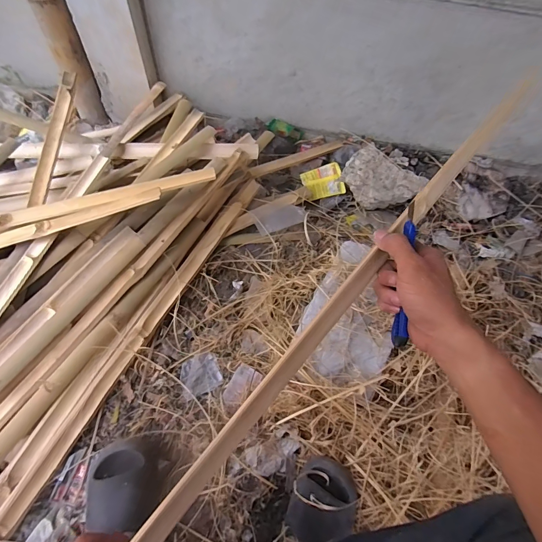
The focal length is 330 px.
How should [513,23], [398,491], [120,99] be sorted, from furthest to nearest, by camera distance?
1. [120,99]
2. [513,23]
3. [398,491]

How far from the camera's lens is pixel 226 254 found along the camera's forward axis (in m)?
0.89

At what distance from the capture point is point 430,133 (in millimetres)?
1004

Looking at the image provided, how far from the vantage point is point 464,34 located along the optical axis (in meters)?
0.79

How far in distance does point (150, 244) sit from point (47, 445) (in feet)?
1.43

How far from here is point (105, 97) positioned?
1.03 m

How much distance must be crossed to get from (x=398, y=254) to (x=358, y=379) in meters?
0.41

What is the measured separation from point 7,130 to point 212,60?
0.70 m

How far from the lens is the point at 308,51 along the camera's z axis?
879 millimetres

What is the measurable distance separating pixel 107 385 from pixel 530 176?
52.98 inches

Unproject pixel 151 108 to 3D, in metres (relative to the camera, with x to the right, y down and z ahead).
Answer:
(-0.355, -0.484, 0.984)

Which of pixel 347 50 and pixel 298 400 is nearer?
pixel 298 400

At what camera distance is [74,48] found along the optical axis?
0.90m

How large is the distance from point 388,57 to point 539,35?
13.04 inches

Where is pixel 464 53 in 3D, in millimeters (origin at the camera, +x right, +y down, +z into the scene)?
(483, -542, 824)

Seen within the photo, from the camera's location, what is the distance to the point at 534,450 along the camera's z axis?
26.4cm

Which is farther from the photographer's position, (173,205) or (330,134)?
(330,134)

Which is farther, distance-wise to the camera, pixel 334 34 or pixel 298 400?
pixel 334 34

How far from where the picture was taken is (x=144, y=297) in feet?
2.48

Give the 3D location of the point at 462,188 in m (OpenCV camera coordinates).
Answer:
(0.556, -0.239, 0.959)

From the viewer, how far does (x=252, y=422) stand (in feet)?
1.02

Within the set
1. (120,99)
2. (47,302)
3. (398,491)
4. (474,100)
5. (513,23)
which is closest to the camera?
(398,491)

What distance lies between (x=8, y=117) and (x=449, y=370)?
4.622 feet
